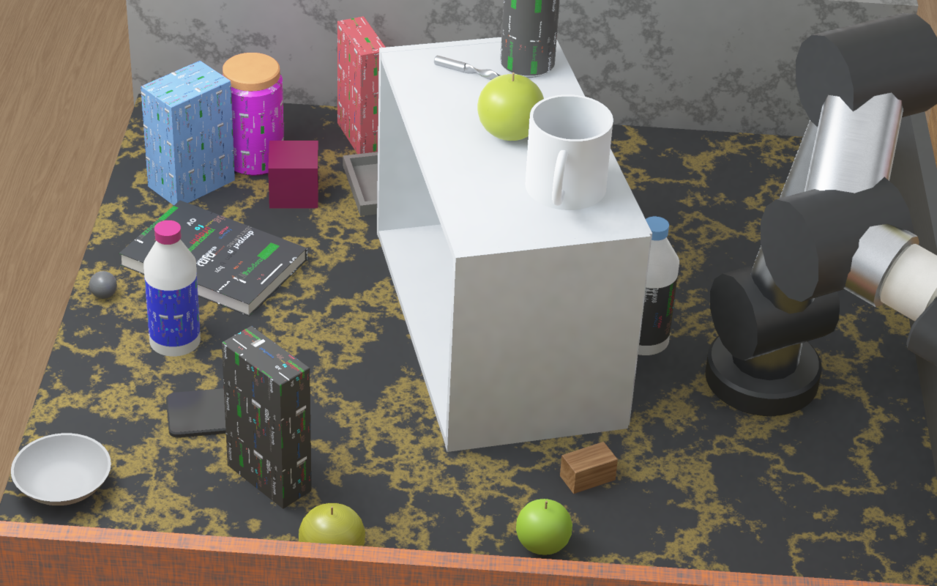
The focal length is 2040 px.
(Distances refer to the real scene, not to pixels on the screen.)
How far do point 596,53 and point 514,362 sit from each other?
0.69 metres

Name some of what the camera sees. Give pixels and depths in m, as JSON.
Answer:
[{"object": "book", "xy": [225, 257], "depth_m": 2.568}, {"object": "block", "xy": [293, 174], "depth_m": 2.654}]

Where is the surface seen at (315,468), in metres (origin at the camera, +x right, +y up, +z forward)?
(-0.173, -0.198, 2.305)

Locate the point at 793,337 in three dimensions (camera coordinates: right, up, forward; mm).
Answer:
(374, -51, 2350)

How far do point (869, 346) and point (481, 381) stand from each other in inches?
21.00

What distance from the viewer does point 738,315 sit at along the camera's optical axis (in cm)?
234.9

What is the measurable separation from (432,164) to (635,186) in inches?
21.08

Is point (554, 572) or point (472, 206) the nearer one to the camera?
point (554, 572)

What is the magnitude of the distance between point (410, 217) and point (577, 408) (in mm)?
426

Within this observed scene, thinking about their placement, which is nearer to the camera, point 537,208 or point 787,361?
point 537,208

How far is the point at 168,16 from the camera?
9.248 feet

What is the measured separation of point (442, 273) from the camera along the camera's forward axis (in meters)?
2.58

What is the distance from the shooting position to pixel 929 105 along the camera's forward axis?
2083 millimetres

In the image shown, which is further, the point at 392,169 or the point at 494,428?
the point at 392,169

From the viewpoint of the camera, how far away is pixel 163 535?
1.99m

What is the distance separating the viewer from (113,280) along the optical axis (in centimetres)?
251.3

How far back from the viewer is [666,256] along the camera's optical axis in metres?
2.41

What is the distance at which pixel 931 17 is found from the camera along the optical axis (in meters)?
4.66
